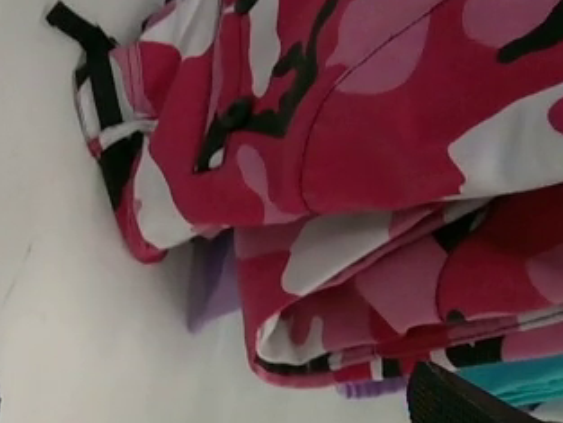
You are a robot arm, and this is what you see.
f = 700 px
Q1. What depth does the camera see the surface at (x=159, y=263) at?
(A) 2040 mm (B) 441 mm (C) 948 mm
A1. (B) 441 mm

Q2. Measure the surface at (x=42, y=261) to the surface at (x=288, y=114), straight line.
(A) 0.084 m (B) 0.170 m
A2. (B) 0.170 m

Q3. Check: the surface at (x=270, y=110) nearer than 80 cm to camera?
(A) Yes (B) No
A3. (A) Yes

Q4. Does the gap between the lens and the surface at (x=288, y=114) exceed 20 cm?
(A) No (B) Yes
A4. (B) Yes

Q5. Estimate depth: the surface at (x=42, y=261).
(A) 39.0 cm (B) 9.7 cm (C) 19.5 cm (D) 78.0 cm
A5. (A) 39.0 cm

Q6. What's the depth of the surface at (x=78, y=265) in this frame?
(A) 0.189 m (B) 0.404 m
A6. (B) 0.404 m

